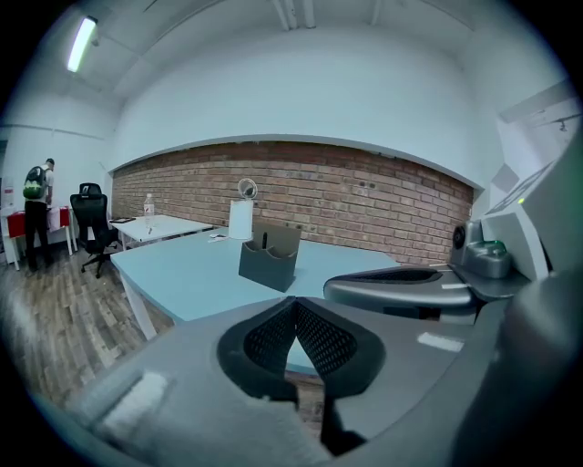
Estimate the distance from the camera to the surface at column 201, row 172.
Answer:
98.2 cm
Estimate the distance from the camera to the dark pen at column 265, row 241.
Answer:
35.8 cm
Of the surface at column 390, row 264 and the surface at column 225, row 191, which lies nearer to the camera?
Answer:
the surface at column 390, row 264
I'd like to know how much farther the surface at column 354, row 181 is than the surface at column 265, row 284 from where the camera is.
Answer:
45.2 cm
